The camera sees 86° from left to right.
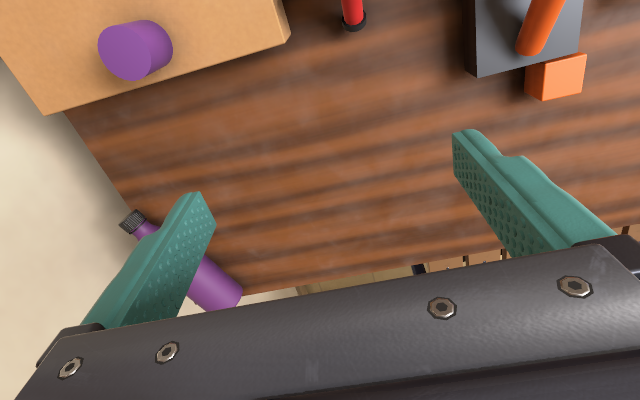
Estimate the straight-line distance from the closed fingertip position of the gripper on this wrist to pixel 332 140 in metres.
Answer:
0.309

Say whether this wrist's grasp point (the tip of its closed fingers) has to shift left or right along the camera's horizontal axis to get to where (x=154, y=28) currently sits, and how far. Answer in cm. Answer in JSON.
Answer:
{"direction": "left", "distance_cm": 15.3}

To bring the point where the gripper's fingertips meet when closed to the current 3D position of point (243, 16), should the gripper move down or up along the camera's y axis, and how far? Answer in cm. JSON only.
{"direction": "up", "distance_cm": 16.3}

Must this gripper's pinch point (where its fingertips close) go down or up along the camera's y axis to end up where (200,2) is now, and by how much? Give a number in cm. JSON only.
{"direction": "up", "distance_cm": 17.3}

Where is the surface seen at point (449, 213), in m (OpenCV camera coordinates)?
(0.194, 0.020, 0.513)

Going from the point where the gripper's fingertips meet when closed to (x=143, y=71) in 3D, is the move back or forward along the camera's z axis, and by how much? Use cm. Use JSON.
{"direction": "forward", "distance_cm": 14.6}

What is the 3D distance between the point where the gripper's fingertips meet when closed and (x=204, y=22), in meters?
0.257

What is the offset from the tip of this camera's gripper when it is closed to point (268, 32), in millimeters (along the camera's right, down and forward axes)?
(-51, -152, 173)

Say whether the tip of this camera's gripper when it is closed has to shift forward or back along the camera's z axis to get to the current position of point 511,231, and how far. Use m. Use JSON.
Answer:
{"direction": "back", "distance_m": 0.055}

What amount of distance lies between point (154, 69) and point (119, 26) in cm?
4.1

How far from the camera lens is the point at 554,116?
431 mm

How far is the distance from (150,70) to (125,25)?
0.123 feet

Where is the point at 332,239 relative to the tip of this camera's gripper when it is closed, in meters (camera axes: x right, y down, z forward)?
(0.018, 0.071, 0.391)

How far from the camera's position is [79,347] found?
71mm

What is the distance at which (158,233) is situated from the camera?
12.9 centimetres

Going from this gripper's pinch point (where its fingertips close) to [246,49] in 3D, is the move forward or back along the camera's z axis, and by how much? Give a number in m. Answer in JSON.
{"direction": "forward", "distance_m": 0.181}

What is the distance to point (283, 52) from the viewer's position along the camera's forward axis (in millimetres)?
395

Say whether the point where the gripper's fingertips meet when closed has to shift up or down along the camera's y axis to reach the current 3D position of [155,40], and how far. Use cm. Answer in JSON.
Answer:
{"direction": "up", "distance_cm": 13.3}

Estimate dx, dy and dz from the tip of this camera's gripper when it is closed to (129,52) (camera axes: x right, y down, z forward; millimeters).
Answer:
(-163, -117, 136)

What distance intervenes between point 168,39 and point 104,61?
62 mm
